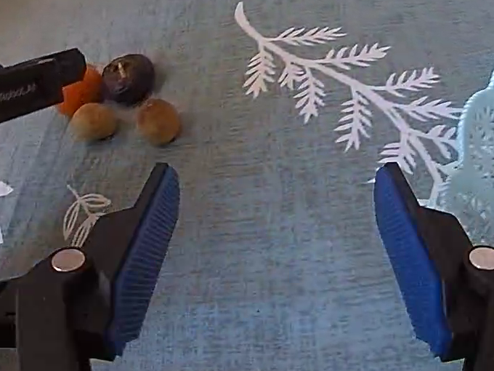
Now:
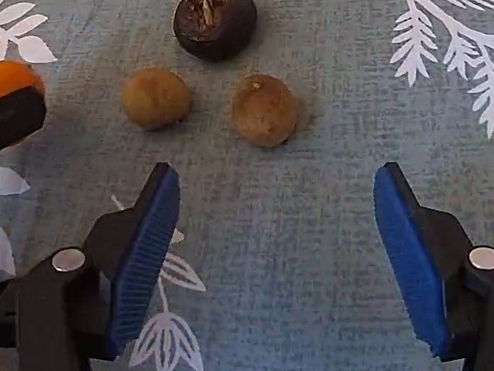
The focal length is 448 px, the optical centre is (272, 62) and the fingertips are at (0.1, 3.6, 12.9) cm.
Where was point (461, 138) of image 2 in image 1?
[287, 125]
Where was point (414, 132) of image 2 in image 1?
[252, 126]
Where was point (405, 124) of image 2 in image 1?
[247, 121]
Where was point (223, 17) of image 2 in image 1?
[131, 74]
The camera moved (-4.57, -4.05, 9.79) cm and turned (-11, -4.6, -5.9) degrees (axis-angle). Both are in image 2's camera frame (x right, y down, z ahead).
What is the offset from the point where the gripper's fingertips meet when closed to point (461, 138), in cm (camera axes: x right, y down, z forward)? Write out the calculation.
In image 1: (287, 125)
Lens distortion: too large to triangulate
Depth ≈ 15.9 cm
Right of the camera ≈ 7.3 cm
Down from the camera ≈ 2.9 cm
From the fingertips = (right, down, depth) - fingertips = (7.3, 2.9, 15.9) - (0.1, 3.6, 12.9) = (7.2, -0.7, 3.0) cm
Would the fingertips close on that exact spot? no
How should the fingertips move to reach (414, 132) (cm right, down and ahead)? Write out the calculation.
In image 1: (252, 126)
Lens distortion: small
With the camera's turn undone = (252, 126) rotated by (11, 4.6, 5.9) degrees = (286, 39)
Disparity in x = 286 - 414 = -128 px
Pixels from centre = 286 - 272 = 14 px
Depth = (focal length * move right - pixels from centre * move ahead) / disparity = (448 * (-4.57) - 14 * 9.79) / (-128) = (-2047.36 - 137.06) / (-128) = -2184.42 / (-128) = 17.1 cm
Right of the camera ≈ 5.7 cm
Down from the camera ≈ 2.8 cm
From the fingertips = (right, down, depth) - fingertips = (5.7, 2.8, 17.1) - (0.1, 3.6, 12.9) = (5.6, -0.8, 4.2) cm
Would the fingertips close on that exact spot? no
